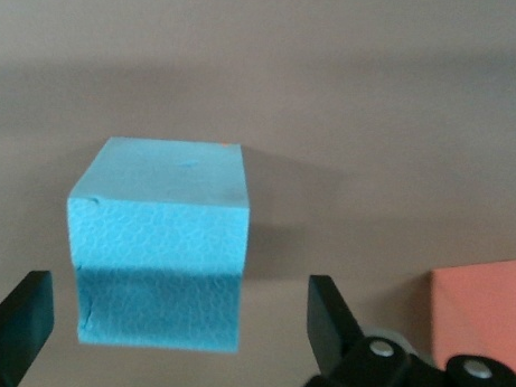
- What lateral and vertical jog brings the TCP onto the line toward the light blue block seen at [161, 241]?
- left 5 millimeters / up 29 millimeters
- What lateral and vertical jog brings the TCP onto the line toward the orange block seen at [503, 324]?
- right 130 millimeters / down 17 millimeters
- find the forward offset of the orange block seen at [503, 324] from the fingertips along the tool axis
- roughly 9 millimeters
